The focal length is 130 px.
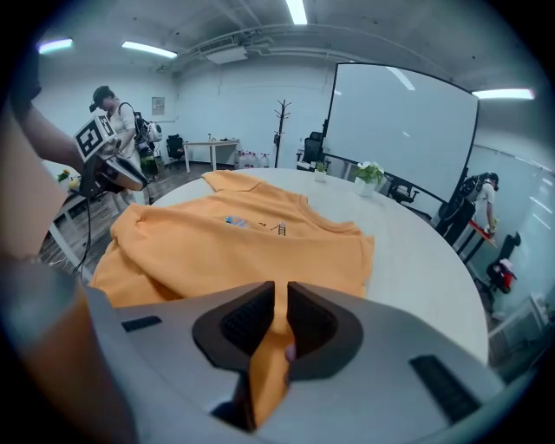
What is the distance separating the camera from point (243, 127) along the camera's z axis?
280.6 cm

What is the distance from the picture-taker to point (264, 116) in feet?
8.424

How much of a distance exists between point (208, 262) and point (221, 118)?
13.352ft

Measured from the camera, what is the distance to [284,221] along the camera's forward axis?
0.265 meters

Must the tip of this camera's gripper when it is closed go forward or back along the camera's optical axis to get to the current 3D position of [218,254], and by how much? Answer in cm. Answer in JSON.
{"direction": "forward", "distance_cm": 5.7}

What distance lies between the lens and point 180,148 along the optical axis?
3160mm

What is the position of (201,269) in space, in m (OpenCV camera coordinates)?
(-0.102, 0.064, 0.143)

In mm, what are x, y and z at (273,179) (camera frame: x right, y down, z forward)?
(-37, -165, 534)

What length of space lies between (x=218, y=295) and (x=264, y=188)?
0.311 meters

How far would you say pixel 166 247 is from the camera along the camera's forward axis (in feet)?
0.493

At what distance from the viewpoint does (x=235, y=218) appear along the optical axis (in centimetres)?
23.4

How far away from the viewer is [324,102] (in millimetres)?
2146

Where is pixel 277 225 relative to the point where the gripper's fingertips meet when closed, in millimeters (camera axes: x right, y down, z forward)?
(-3, -38, 143)

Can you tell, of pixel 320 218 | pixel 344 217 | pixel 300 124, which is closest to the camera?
pixel 320 218

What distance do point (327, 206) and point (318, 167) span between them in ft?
0.903

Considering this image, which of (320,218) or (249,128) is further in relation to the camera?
(249,128)

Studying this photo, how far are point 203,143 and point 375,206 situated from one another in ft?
10.644

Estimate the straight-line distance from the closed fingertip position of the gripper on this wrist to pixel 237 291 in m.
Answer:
0.035

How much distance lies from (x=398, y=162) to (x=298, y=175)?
0.825 m

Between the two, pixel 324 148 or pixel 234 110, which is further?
pixel 234 110

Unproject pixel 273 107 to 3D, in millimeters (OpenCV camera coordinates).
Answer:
(-203, -2516, 2424)

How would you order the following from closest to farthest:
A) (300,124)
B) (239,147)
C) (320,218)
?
(320,218)
(300,124)
(239,147)

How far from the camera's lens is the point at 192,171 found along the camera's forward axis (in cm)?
291.0

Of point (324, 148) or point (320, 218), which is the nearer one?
point (320, 218)

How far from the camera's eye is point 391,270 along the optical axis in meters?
0.188

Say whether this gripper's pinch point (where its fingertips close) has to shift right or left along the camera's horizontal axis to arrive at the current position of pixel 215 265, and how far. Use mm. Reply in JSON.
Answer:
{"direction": "left", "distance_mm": 79}

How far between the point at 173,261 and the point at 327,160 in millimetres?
2587
